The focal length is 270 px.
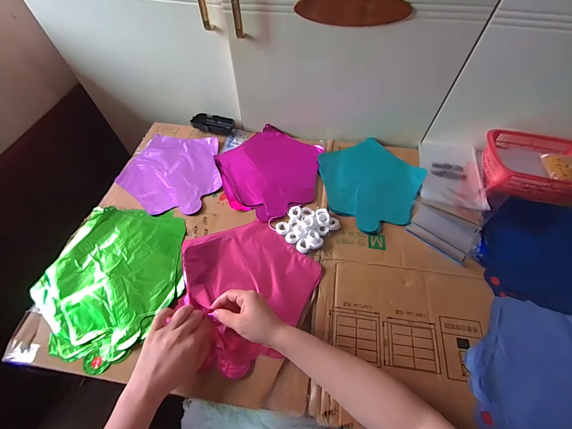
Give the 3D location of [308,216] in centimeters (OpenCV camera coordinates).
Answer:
(4.5, 0.4, 53.9)

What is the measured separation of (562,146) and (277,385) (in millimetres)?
831

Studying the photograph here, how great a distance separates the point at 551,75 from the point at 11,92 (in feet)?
4.87

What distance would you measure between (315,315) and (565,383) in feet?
1.32

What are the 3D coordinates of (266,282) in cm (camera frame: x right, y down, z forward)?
(-3.6, 12.3, 47.9)

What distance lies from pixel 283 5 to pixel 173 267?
0.51m

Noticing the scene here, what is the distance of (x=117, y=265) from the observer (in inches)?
19.56

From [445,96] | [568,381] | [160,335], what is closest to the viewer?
[160,335]

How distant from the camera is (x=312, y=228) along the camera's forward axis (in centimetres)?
52.1

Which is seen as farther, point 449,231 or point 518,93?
point 518,93

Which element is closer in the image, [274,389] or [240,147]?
[274,389]

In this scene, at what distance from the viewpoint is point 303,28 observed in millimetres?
558

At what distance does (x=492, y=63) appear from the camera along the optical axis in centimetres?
82.9

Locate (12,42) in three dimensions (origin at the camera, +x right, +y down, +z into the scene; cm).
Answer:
(-73.3, -46.0, 71.0)

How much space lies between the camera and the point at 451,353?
17.01 inches

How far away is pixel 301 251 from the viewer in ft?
1.67

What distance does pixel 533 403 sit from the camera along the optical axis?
1.317 ft

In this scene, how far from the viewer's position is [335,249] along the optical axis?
518mm

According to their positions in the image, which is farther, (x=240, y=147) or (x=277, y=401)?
(x=240, y=147)

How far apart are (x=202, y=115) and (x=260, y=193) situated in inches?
12.11

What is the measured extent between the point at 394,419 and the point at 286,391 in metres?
0.15

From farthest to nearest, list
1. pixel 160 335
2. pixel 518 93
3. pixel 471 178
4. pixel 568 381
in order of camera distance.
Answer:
pixel 518 93 > pixel 471 178 > pixel 568 381 > pixel 160 335

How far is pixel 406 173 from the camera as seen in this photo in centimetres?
61.5
